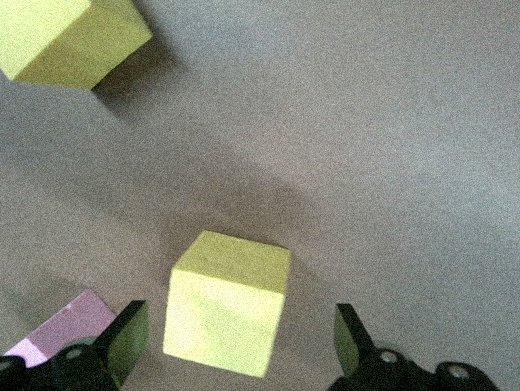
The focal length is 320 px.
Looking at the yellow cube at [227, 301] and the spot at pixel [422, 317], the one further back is the spot at pixel [422, 317].
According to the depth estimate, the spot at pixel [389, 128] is 19 cm from the camera.
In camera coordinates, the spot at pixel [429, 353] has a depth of 23 cm.
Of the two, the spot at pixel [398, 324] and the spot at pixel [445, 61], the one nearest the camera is the spot at pixel [445, 61].
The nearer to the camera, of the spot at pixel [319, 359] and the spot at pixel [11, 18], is the spot at pixel [11, 18].
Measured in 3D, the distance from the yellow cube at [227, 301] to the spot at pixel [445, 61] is 18 cm.
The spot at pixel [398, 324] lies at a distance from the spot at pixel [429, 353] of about 3 cm.
